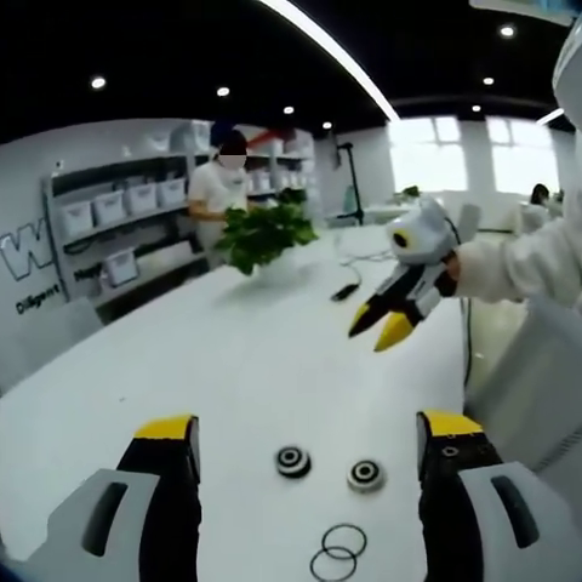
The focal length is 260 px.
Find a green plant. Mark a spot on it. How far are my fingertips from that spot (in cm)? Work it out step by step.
Where the fingertips would meet: at (312, 419), depth ≈ 11.6 cm
Green plant: at (256, 235), depth ≈ 80.7 cm
Ahead = object depth - fingertip depth = 80.7 - 11.6 = 69.1 cm
Right of the fingertips ≈ -15.9 cm
Down from the fingertips ≈ -26.0 cm
Total distance = √(ahead² + right² + down²) = √(69.1² + (-15.9)² + (-26.0)²) = 75.5 cm
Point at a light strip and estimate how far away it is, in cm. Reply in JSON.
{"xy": [366, 84], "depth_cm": 253.5}
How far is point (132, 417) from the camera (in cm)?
36.6
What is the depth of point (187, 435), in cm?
8.6
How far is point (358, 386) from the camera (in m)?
0.392
